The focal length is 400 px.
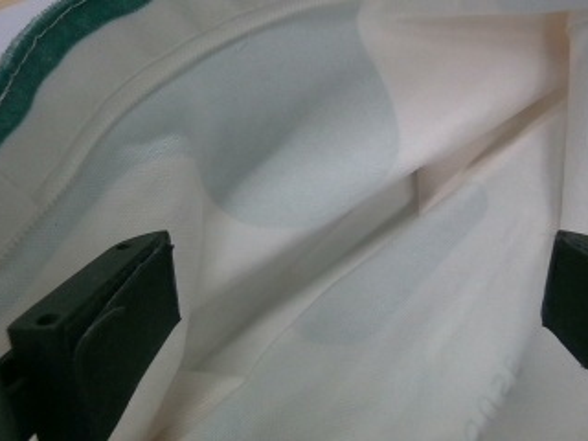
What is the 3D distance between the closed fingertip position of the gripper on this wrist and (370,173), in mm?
69

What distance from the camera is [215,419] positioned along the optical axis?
0.440ft

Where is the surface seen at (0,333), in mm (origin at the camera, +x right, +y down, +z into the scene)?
(-71, 28, 101)

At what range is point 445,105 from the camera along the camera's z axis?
0.616 feet

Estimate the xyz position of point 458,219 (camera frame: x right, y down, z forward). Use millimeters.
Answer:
(72, 0, 171)

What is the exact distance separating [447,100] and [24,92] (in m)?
0.168

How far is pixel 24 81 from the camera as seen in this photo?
93 mm

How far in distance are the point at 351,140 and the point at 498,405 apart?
0.405 ft

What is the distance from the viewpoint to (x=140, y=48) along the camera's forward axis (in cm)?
12.6

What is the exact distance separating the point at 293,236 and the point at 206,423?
0.074 m

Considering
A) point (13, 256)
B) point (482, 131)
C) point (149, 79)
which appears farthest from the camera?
point (482, 131)

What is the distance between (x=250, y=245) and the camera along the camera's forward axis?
161mm

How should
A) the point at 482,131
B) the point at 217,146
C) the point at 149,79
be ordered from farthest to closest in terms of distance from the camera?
the point at 482,131 > the point at 217,146 > the point at 149,79

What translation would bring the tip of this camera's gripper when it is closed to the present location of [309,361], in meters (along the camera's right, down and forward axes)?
(-0.011, 0.043, 0.032)

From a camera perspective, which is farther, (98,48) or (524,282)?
(524,282)

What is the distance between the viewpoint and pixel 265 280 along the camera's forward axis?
0.535 ft

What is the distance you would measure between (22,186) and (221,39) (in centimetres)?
8.3

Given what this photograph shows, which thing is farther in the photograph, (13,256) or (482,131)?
(482,131)

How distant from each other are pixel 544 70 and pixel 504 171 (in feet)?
0.231

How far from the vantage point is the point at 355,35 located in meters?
0.177

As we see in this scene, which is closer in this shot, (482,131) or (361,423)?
(361,423)

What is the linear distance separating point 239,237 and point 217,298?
0.025 m

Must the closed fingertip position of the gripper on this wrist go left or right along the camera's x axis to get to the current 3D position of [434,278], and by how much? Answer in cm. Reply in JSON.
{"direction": "right", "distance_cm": 4.2}

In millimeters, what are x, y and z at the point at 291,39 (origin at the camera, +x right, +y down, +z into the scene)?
(-1, -73, 162)

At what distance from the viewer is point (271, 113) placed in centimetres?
16.9

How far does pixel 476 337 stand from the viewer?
0.159 meters

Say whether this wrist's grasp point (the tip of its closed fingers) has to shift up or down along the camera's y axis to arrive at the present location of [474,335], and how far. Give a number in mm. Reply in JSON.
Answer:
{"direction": "down", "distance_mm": 40}
